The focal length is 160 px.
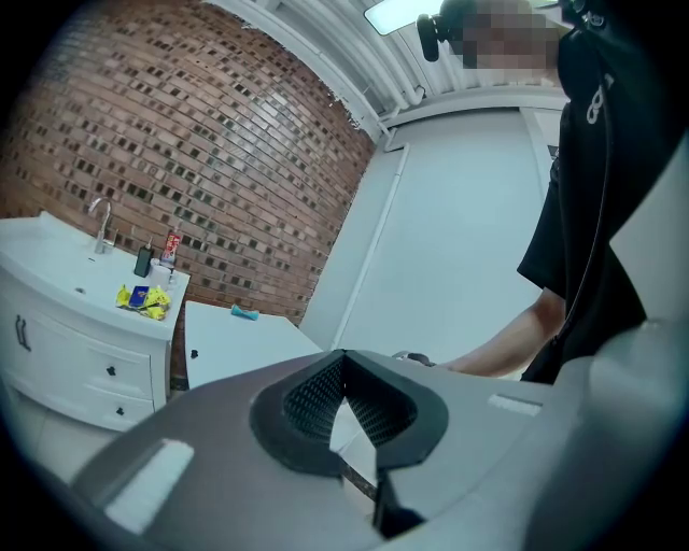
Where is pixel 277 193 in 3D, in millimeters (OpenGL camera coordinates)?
(-411, 488, -894)

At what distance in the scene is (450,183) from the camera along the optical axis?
803 mm

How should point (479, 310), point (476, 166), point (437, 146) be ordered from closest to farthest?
point (479, 310) → point (476, 166) → point (437, 146)

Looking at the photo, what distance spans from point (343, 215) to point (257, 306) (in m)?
0.933

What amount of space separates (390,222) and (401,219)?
7.4 cm

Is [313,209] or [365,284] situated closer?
[365,284]

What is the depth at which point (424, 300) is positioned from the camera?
72.3cm

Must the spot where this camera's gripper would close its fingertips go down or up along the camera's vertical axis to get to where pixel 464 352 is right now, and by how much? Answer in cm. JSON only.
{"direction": "down", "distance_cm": 27.3}

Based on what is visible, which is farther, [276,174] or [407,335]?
[276,174]

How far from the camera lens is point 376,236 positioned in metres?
1.018

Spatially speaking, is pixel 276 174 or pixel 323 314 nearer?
pixel 276 174

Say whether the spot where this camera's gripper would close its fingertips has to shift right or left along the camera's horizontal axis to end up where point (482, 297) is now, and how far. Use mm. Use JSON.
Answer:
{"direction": "right", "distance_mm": 576}

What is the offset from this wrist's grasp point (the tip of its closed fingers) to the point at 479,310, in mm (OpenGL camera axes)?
(555, -104, -446)

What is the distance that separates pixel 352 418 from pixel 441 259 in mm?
750

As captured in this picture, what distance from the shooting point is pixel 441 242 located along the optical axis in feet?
2.463

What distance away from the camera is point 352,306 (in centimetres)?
96.5

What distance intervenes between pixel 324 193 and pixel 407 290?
879 mm

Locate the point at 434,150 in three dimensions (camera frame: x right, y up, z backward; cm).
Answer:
(66.2, 90.8, -94.0)

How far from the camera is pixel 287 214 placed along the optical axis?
97.5 centimetres

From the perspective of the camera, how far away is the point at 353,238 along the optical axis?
3.784ft

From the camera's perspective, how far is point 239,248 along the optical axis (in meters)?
0.823

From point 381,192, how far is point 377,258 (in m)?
0.553

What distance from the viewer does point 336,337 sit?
953 millimetres

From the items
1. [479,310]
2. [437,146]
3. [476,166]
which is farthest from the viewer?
[437,146]

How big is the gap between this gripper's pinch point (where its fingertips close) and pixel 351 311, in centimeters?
87.2

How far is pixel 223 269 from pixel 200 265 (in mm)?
125

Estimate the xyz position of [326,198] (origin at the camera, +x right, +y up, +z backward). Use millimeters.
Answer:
(-132, 551, -1136)
